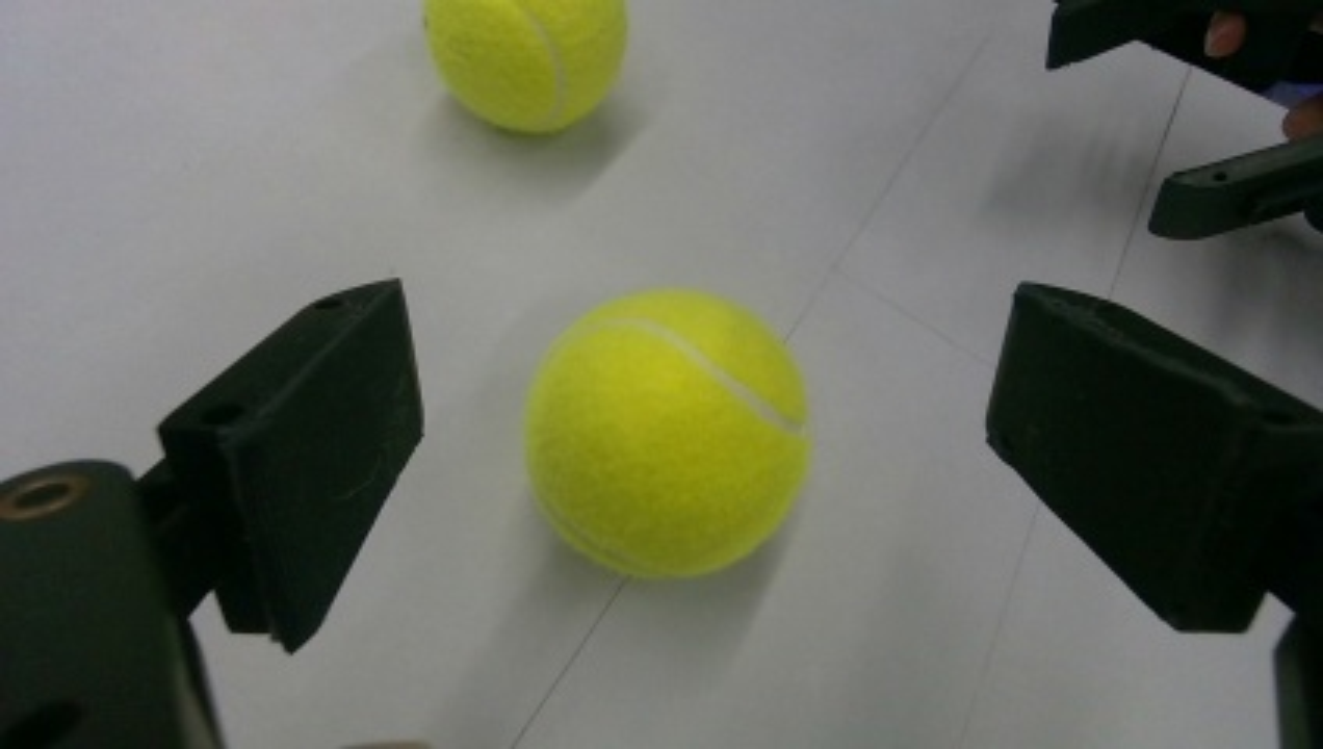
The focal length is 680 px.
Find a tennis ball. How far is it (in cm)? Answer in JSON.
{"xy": [669, 410], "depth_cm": 13.1}
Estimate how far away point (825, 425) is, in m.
0.209
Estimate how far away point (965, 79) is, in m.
0.315
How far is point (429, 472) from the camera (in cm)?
17.9
